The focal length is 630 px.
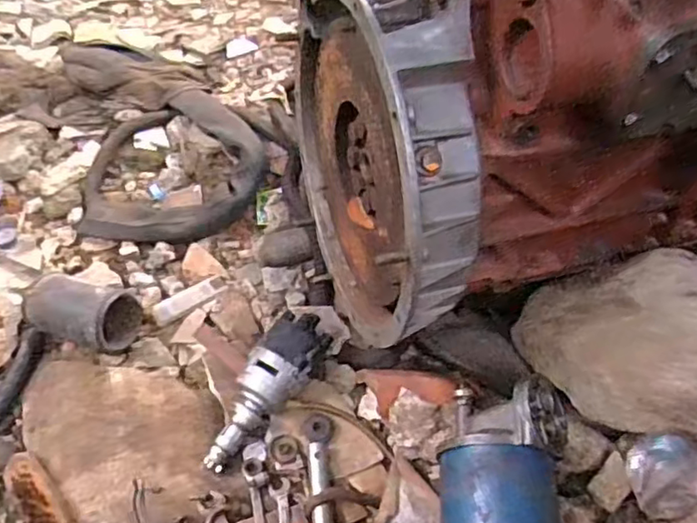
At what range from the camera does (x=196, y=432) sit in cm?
70.2

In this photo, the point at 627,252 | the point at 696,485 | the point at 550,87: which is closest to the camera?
the point at 550,87

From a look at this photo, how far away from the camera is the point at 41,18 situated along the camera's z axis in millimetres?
1262

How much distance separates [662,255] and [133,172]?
75.2cm

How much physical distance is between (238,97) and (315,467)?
0.672m

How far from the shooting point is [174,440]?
694mm

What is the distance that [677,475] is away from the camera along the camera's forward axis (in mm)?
635

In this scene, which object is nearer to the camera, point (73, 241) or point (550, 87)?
point (550, 87)

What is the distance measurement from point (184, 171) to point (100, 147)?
148 millimetres

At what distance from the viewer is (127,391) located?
2.377 feet

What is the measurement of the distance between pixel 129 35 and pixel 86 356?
28.08 inches

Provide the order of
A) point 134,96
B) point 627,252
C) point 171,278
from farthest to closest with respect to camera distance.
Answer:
point 134,96 → point 171,278 → point 627,252

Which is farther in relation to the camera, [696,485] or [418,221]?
[696,485]

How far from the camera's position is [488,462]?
55.9 centimetres

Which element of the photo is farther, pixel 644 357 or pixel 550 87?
pixel 644 357

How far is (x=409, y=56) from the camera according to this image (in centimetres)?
45.8

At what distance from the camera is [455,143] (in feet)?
1.576

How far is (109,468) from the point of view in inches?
26.36

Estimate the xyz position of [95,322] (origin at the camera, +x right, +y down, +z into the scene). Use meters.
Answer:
(-0.293, 0.071, 0.729)

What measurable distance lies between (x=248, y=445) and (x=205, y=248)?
11.87 inches

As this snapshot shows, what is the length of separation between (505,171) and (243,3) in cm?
96.8

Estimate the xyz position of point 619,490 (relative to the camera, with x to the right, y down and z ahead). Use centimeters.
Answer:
(27.9, 23.7, 64.0)

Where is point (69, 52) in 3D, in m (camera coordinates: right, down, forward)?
(-0.502, -0.377, 1.134)
